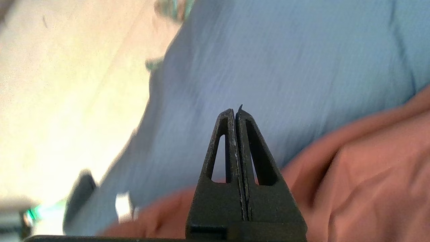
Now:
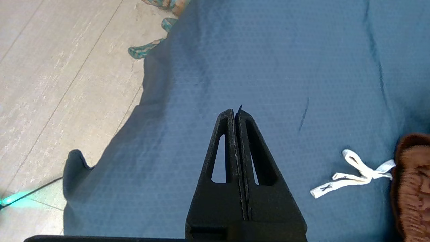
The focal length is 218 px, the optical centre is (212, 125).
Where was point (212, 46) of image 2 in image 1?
[206, 66]
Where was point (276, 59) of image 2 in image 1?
[280, 75]
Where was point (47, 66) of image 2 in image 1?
[70, 84]
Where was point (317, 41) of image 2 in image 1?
[331, 51]
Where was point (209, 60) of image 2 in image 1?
[203, 81]
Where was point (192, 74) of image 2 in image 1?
[185, 97]
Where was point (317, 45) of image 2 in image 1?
[331, 56]
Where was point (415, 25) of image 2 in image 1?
out of view
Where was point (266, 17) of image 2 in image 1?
[268, 29]
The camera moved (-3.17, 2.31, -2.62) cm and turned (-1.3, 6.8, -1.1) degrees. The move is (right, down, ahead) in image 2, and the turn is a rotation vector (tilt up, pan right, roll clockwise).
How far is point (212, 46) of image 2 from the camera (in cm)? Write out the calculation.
Same point in image 1: (206, 66)
Lens distortion: small
Corrected for the turn = (206, 66) rotated by (1.3, -6.8, 1.1) degrees = (181, 60)
Shift in x = 181 − 212 = -31 px
Pixels from centre = 181 − 212 = -31 px
Depth = (focal length × move right − pixels from centre × move ahead) ÷ shift = (218 × (-3.17) − (-31) × (-2.62)) ÷ (-31) = (-691.06 − 81.22) ÷ (-31) = -772.28 ÷ (-31) = 24.9 cm
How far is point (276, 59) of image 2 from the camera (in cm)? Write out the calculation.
Same point in image 1: (280, 75)
Lens distortion: small
Corrected for the turn = (280, 75) rotated by (1.3, -6.8, 1.1) degrees = (254, 72)
Shift in x = 254 − 276 = -22 px
Pixels from centre = 254 − 212 = 42 px
Depth = (focal length × move right − pixels from centre × move ahead) ÷ shift = (218 × (-3.17) − 42 × (-2.62)) ÷ (-22) = (-691.06 − (-110.04)) ÷ (-22) = -581.02 ÷ (-22) = 26.4 cm
